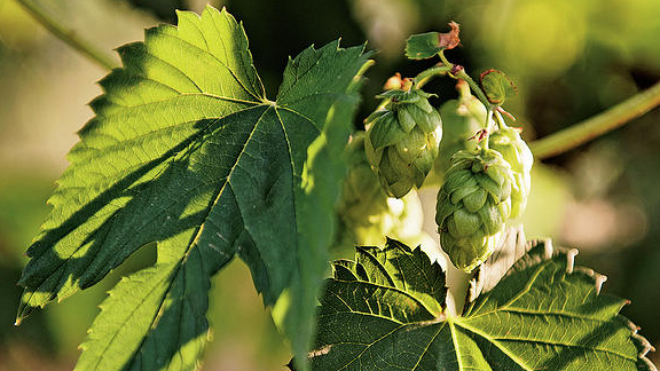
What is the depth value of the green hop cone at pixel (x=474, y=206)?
11.7 inches
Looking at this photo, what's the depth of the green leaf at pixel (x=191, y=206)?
11.8 inches
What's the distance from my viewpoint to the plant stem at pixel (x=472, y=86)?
12.6 inches
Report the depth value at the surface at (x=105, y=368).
11.3 inches
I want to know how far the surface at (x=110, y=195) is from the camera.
11.9 inches
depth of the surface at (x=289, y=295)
10.7 inches
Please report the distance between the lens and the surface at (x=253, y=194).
11.8 inches
